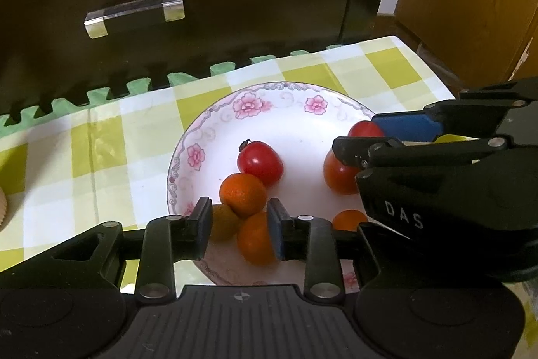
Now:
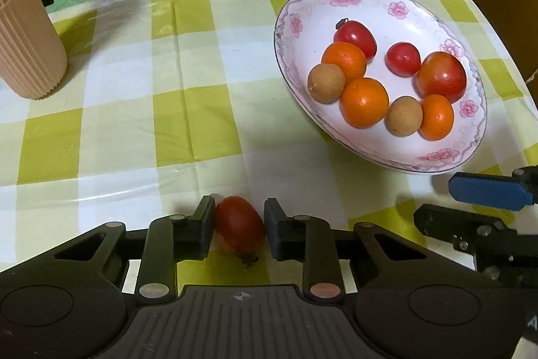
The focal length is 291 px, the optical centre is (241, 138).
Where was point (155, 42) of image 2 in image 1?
[76, 182]
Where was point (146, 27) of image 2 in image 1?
[67, 164]
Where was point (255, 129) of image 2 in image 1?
hidden
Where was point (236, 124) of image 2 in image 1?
hidden
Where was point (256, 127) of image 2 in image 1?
hidden
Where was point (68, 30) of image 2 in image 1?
[5, 164]
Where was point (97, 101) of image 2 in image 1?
[33, 242]
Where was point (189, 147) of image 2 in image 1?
hidden
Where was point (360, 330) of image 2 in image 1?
on the gripper
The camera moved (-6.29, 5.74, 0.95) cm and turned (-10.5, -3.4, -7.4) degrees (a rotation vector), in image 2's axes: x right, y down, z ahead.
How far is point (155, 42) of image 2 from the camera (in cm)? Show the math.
Match in image 1: (76, 182)
Lens distortion: too large to triangulate
Estimated depth ≈ 22.6 cm
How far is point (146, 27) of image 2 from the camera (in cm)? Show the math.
Match in image 1: (67, 164)
Lens distortion: too large to triangulate
Estimated depth ≈ 23.3 cm
